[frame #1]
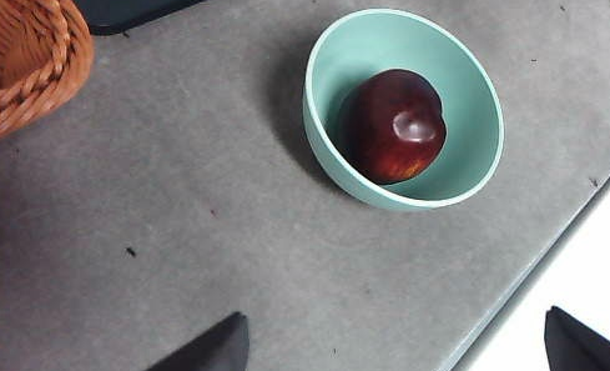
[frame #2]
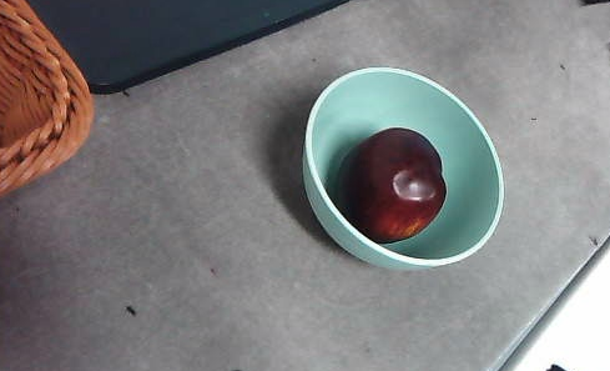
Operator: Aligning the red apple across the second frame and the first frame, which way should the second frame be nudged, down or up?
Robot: Up.
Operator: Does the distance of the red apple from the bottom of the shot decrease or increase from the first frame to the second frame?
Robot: Decrease.
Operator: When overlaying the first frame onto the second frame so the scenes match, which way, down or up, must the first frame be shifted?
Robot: Down.
